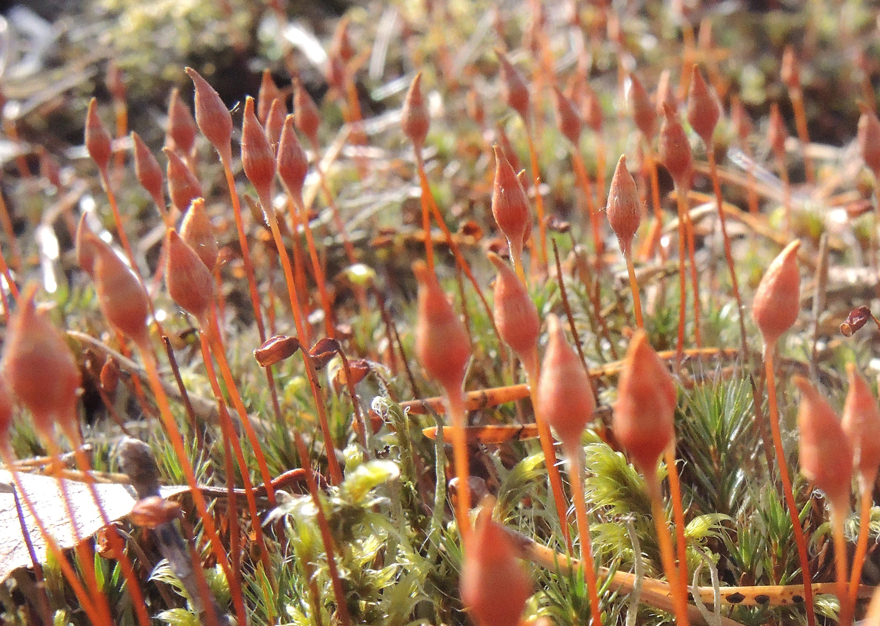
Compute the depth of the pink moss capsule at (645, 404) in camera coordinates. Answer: Roughly 5.3 cm.
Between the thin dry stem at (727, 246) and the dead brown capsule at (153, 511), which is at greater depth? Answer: The thin dry stem.
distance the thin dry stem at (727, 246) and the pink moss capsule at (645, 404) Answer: Roughly 3.8 cm.
